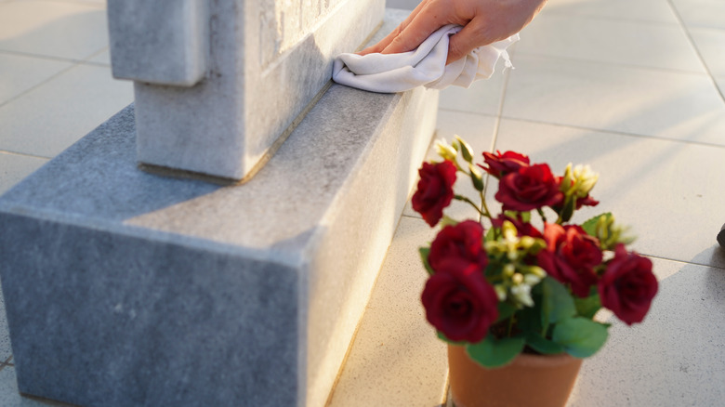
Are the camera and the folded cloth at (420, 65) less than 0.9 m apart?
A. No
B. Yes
A
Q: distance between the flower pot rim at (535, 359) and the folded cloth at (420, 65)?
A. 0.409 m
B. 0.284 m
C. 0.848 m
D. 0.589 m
A
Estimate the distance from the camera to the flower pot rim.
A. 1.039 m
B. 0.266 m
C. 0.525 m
A
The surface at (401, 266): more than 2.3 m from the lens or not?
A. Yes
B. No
B
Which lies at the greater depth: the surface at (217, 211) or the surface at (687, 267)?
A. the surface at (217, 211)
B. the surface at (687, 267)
B
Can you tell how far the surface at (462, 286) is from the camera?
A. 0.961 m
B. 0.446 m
A
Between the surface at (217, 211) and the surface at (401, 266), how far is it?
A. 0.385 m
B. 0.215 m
A
